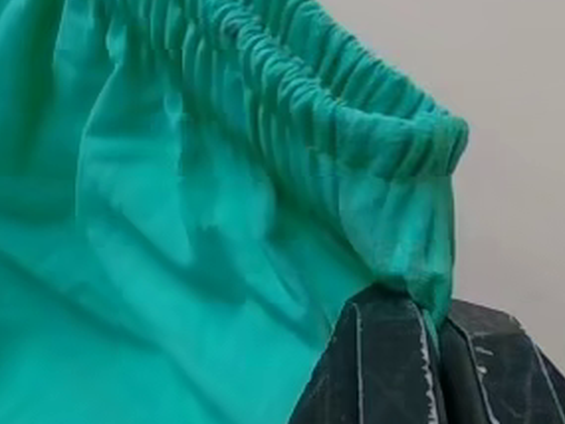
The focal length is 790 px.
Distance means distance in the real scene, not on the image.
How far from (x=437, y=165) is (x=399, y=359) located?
0.025 m

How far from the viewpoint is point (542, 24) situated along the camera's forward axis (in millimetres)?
297

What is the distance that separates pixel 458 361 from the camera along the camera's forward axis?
0.071m

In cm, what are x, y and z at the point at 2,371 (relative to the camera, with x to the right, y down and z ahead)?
(-7.0, 4.1, 20.4)

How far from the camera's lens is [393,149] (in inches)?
3.32

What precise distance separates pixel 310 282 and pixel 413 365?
0.038 meters

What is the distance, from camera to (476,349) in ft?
0.232

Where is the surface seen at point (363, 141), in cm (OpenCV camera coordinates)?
(0.9, -0.8, 8.6)

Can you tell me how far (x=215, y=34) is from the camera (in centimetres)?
10.5

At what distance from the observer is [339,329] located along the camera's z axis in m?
0.075

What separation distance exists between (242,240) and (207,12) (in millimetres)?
33

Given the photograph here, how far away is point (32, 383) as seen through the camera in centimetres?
20.2

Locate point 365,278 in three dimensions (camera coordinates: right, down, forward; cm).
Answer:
(1.0, 0.8, 9.1)

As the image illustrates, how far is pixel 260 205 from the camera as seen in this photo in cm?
11.0

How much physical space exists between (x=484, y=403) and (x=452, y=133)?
3.1 cm

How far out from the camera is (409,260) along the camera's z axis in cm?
8.1
